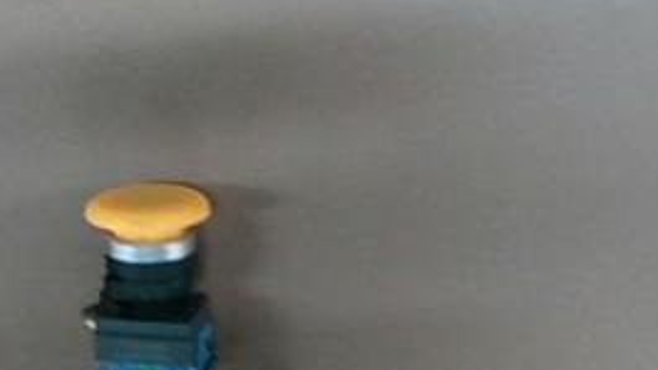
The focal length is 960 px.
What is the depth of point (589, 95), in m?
0.302
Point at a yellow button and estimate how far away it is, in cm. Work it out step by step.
Position in the image: (152, 212)
Opposite edges: (85, 214), (209, 214)
Apparent span = 209 - 85 = 124 px
Actual span: about 3.8 cm
Depth = focal length * actual span / apparent span = 960 * 3.8 / 124 = 29.4 cm
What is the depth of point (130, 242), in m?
0.300
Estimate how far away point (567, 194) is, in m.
0.312
